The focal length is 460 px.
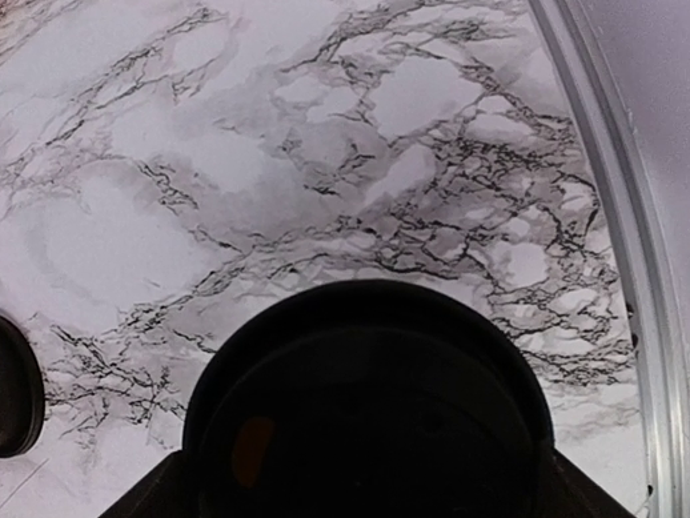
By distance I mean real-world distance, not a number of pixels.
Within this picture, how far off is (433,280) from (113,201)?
0.558 ft

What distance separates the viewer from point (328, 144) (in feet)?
0.719

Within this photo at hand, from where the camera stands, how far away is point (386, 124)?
0.716 ft

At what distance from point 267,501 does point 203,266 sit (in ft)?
0.489

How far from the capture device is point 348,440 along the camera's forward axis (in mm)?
87

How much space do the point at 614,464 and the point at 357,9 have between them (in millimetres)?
279

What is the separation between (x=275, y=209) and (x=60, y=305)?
0.134 meters

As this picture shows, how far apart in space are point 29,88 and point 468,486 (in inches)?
12.47

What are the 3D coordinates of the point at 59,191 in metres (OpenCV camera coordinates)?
(-0.164, -0.038, 0.228)

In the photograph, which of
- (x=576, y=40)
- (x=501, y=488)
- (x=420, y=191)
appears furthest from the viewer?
(x=576, y=40)

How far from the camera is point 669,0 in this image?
0.584 feet

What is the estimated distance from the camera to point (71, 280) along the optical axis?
222 millimetres

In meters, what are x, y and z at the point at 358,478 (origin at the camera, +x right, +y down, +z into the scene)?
(0.003, 0.044, 0.085)

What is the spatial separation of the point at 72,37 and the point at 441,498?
1.027 feet

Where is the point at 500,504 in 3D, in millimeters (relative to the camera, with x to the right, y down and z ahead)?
(32, 51, 83)

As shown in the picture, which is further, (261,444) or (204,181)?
(204,181)

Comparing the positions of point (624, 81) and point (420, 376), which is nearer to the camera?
point (420, 376)

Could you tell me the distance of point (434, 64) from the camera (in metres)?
0.219

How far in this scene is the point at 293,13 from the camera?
22.7 cm

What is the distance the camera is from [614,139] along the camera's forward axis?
23.4 centimetres

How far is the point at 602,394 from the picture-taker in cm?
20.0

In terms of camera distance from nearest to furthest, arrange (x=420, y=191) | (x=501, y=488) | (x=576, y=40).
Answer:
(x=501, y=488) → (x=420, y=191) → (x=576, y=40)
